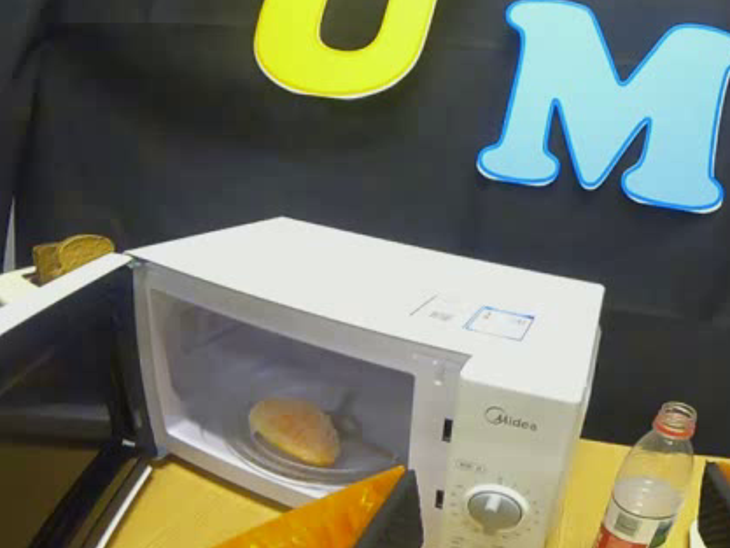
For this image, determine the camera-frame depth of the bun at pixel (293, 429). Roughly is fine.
21 inches
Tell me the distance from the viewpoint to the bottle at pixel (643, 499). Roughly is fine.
15 inches
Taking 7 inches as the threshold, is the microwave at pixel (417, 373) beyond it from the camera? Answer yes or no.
yes
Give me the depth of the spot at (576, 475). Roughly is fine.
24 inches
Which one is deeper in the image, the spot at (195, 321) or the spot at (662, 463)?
the spot at (195, 321)
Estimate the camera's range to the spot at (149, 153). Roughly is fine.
38 inches
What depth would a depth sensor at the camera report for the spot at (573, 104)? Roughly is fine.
28 inches
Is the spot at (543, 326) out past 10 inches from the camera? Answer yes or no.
yes
